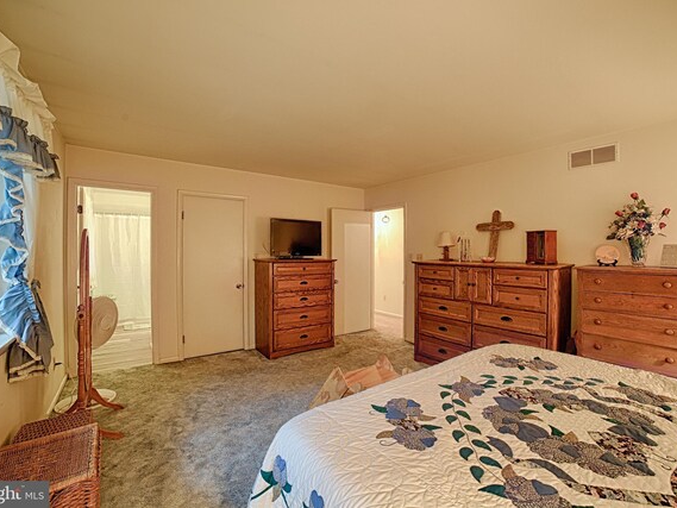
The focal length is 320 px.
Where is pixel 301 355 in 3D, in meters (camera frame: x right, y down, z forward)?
(-0.47, 1.30, 4.10)

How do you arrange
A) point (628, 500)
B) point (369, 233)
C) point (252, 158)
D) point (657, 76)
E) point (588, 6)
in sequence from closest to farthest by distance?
point (628, 500) → point (588, 6) → point (657, 76) → point (252, 158) → point (369, 233)

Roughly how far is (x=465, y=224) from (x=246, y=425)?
125 inches

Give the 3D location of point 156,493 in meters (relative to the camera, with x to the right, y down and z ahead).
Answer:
(-0.98, 1.30, 1.75)

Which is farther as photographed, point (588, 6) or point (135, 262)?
point (135, 262)

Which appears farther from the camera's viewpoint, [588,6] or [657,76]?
[657,76]

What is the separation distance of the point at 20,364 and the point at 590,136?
14.5 ft

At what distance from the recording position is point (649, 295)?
87.4 inches

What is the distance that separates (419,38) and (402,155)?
196 centimetres

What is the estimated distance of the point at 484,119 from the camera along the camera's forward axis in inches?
98.9

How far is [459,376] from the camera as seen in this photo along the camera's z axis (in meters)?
1.53

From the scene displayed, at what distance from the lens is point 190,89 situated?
2110 mm

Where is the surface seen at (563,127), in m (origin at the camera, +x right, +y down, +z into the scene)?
(1.92, -1.07, 2.65)

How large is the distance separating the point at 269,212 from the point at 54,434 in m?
3.32

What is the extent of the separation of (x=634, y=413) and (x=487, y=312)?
2.05 metres

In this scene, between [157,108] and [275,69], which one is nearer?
[275,69]

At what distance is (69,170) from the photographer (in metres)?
3.31

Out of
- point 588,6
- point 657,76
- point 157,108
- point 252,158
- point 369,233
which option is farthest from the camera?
point 369,233

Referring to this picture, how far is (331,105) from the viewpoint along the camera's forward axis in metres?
2.29

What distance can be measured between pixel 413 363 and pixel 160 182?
3688mm

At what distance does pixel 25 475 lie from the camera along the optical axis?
1.27 m

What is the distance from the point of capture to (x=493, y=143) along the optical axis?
307 cm

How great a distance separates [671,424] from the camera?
1070mm
